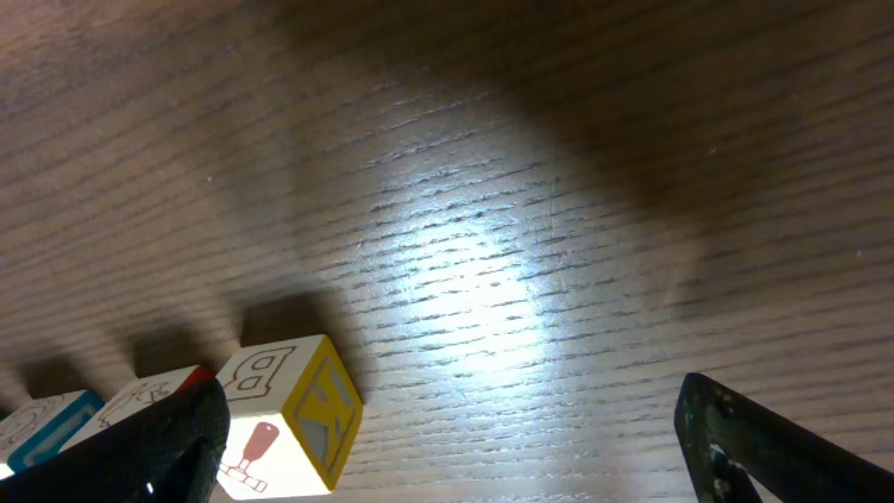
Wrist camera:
1. How much more must the gripper move forward for its fingers to be level with the blue-sided block? Use a full sentence.
The along-axis distance from the fingertips to the blue-sided block works out to 33 millimetres.
2. How far above or below the gripper's pointing line is the blue-sided block in the wrist camera image? Use a full sentence.
In the eye-in-hand camera, the up/down gap between the gripper's aim and the blue-sided block is 38 millimetres down.
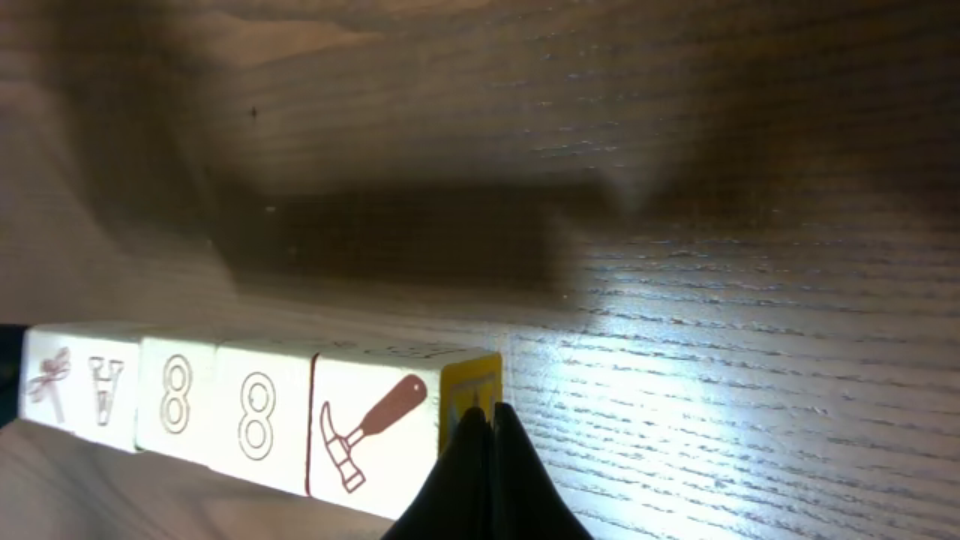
3. How far above or below the gripper's pointing line is the hammer in the wrist camera image? Use a full sentence.
In the eye-in-hand camera, the up/down gap between the gripper's aim and the hammer is 12 millimetres up.
